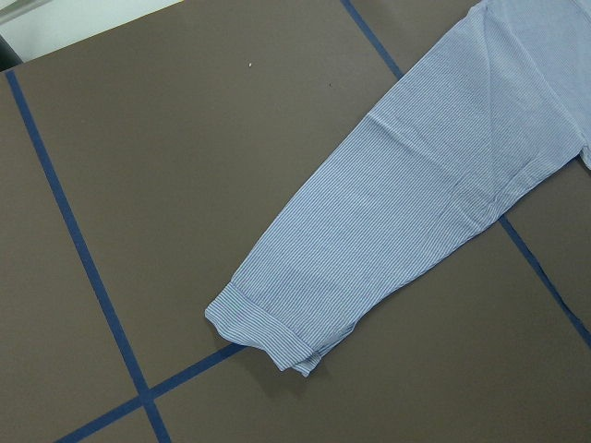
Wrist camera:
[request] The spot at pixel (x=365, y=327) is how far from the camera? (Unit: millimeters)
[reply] It's roughly 423 millimeters from the lens.
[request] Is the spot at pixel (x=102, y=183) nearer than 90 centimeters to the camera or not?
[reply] yep
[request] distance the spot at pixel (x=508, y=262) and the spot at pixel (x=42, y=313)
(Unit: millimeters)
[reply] Approximately 469 millimeters.
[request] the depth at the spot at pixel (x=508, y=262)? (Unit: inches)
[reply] I'd estimate 17.6 inches.
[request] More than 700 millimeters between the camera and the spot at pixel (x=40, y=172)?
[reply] nope
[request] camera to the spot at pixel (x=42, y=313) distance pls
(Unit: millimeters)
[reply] The depth is 412 millimeters.
